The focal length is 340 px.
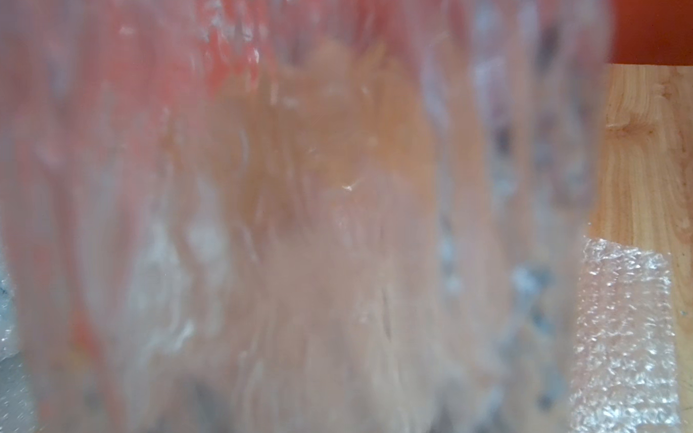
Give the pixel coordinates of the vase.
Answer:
(288, 250)

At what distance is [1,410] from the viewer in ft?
0.648

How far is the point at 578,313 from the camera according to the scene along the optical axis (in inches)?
8.74

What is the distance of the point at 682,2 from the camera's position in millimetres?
462

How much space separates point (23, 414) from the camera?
0.208 metres

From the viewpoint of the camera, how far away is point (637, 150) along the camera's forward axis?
12.95 inches

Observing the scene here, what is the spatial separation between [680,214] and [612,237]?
5.8 centimetres

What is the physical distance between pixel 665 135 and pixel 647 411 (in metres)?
0.273

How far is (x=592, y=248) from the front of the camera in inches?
10.03

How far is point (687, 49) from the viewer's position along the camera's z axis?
18.95 inches

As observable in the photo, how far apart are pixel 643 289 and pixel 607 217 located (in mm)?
68

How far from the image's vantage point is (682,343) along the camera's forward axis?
0.202 meters

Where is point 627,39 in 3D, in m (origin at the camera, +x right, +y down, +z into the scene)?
(0.395, -0.233, 0.507)

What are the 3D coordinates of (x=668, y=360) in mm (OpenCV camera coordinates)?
(178, 75, 194)

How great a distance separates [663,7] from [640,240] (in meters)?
0.400
